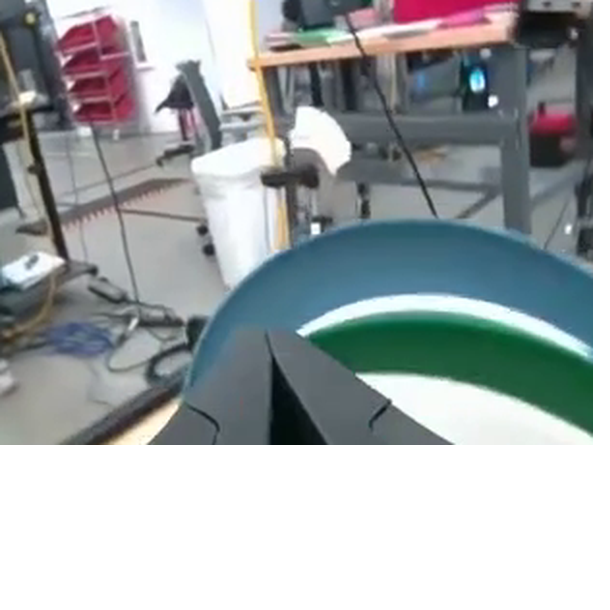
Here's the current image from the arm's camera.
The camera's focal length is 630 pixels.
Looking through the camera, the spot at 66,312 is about 2.9 meters away.
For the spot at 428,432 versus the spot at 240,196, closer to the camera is the spot at 428,432.
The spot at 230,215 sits 2.9 meters from the camera.
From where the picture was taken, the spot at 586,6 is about 0.5 meters away.
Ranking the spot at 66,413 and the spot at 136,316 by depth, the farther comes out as the spot at 136,316.
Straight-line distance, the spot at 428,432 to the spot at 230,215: 2.9 meters.
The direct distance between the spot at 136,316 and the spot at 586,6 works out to 2.5 meters.
